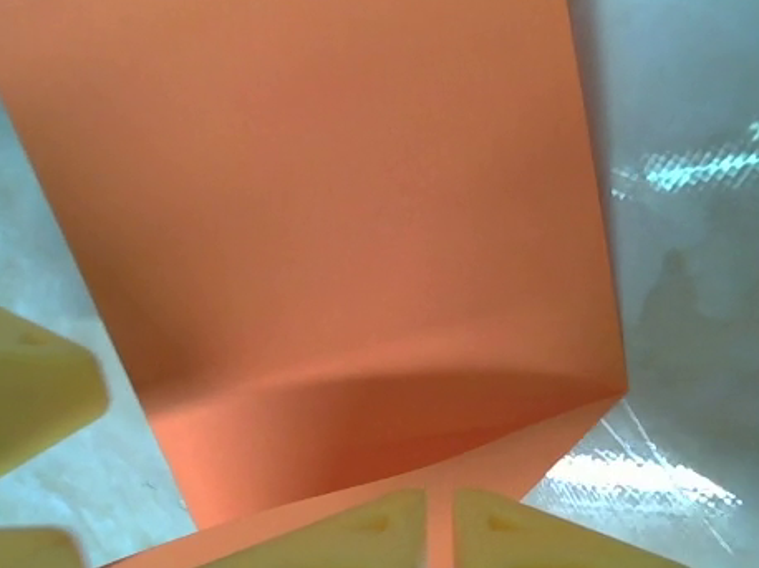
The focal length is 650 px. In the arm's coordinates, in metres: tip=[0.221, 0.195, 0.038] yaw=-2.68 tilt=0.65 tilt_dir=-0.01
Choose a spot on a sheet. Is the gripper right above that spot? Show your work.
Sheet: at (305, 149)
Going straight down, the gripper lands at: (527, 449)
Gap right in the picture ≈ -0.043 m
Gap up in the picture ≈ 0.053 m
Picture right, in the arm's axes = (cos(yaw), sin(yaw)) = (cos(-2.68), sin(-2.68)) = (-0.895, -0.445)
Picture up, in the arm's axes = (-sin(yaw), cos(yaw)) = (0.445, -0.895)
Move = gap right × picture right + gap up × picture up = -0.043 × (-0.895, -0.445) + 0.053 × (0.445, -0.895) = (0.062, -0.028) m
Target = tip + move = (0.221, 0.195) + (0.062, -0.028) = (0.283, 0.167) m
Length of the move = √(0.062² + (-0.028)²) = 0.068 m
Lined up (within 0.02 m)? 0.068 ≥ 0.02, so no
